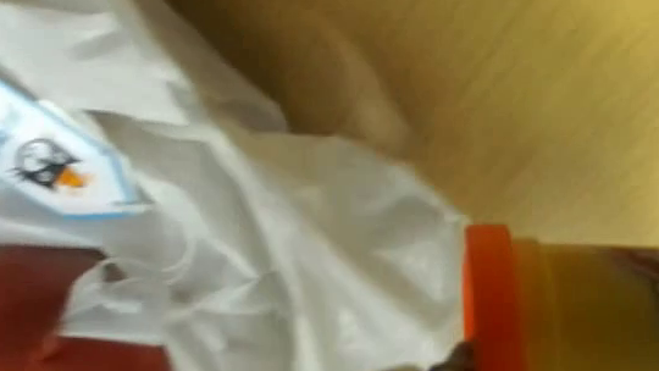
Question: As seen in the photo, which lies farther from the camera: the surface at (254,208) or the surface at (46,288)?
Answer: the surface at (46,288)

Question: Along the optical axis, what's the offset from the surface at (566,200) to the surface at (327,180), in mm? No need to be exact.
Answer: -39 mm

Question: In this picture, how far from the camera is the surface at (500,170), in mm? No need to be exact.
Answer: 282 mm

